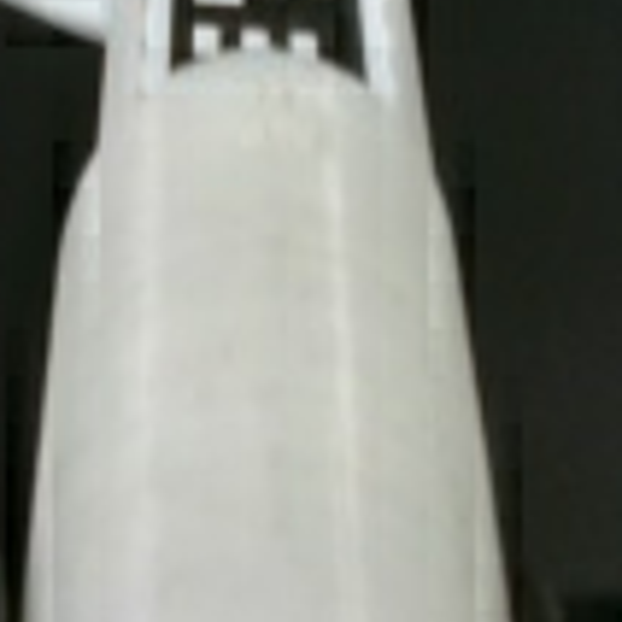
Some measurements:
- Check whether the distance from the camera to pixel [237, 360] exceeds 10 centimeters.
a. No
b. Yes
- a
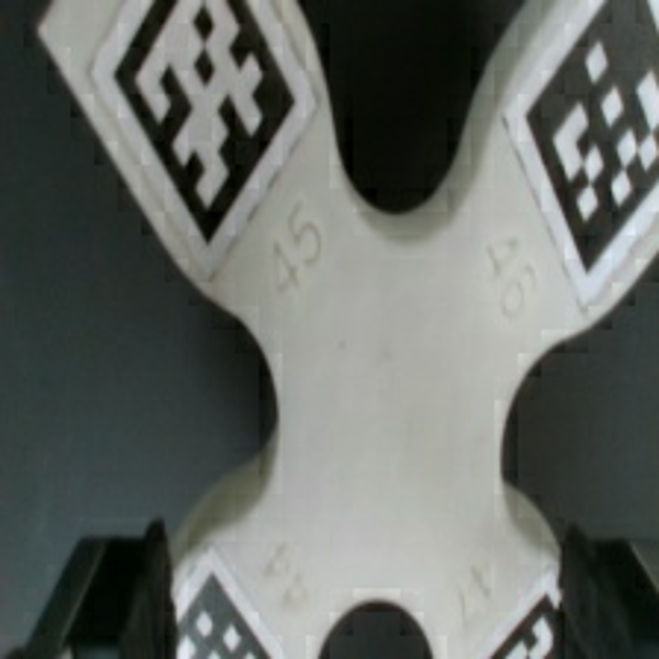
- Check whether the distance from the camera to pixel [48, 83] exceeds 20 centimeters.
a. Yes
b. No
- b
